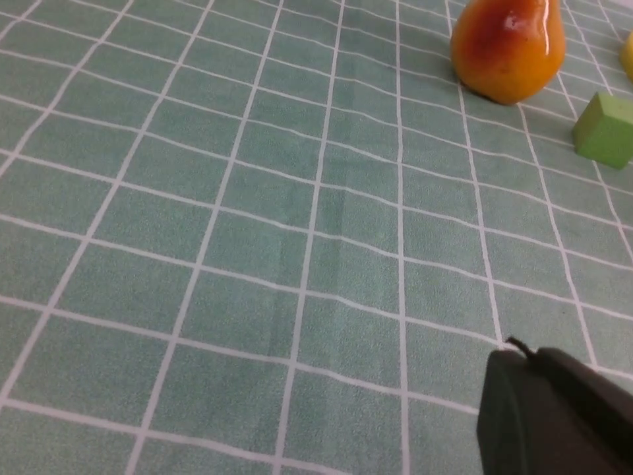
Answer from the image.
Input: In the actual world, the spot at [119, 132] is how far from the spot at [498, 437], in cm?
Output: 25.6 centimetres
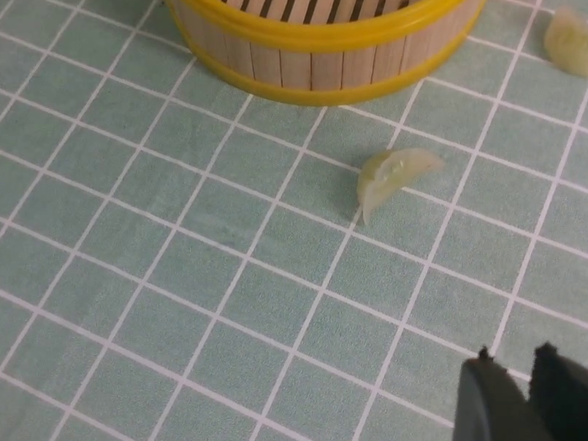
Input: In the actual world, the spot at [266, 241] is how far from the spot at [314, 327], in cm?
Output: 6.0 centimetres
